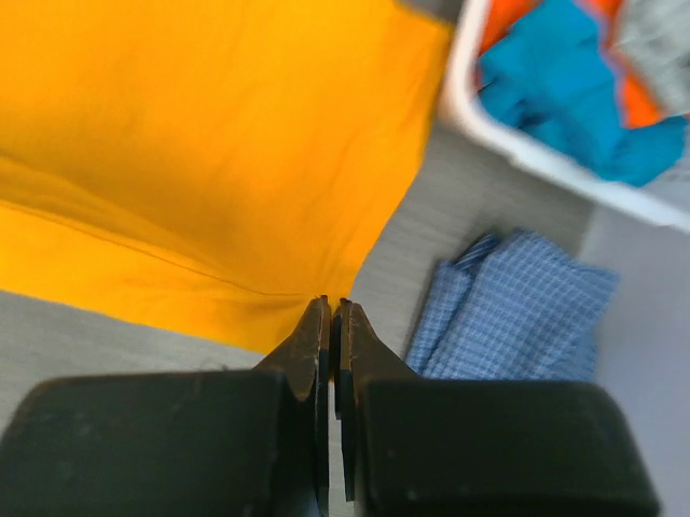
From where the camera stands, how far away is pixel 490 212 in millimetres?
386

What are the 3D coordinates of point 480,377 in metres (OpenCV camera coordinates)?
(0.113, 0.101, 0.357)

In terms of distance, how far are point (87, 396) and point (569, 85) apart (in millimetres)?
297

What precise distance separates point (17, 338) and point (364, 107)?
0.296 meters

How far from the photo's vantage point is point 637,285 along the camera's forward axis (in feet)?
1.353

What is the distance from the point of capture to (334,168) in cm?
30.7

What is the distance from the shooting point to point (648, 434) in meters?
0.362

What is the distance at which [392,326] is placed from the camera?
37.1 cm

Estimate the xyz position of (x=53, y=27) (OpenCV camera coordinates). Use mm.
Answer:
(-181, -143, 259)

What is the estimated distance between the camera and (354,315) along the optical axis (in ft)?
0.398

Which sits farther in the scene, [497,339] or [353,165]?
[497,339]

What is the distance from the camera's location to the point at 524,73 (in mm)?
261

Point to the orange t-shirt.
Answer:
(195, 141)

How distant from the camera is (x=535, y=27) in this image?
10.00 inches

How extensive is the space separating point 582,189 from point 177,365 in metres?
0.321

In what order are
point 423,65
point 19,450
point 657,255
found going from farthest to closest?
point 657,255 → point 423,65 → point 19,450

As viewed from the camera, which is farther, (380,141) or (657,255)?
(657,255)

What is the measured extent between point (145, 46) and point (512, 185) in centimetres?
31.6
